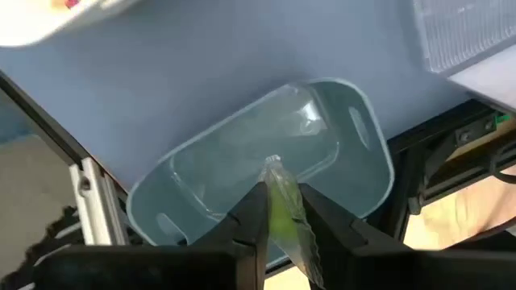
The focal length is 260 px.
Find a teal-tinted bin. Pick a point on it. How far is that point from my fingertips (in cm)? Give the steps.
Where the fingertips would meet: at (286, 191), depth ~ 10.9 cm
Teal-tinted bin: at (309, 124), depth ~ 20.2 cm
Forward = object depth - fingertip depth = 20.2 - 10.9 = 9.3 cm
Right of the fingertips ~ 2.7 cm
Down from the fingertips ~ -3.5 cm
Straight-line distance = sqrt(forward**2 + right**2 + down**2) = sqrt(9.3**2 + 2.7**2 + (-3.5)**2) = 10.3 cm
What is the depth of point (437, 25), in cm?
18.4
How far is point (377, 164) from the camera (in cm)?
17.1
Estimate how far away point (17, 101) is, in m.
0.173
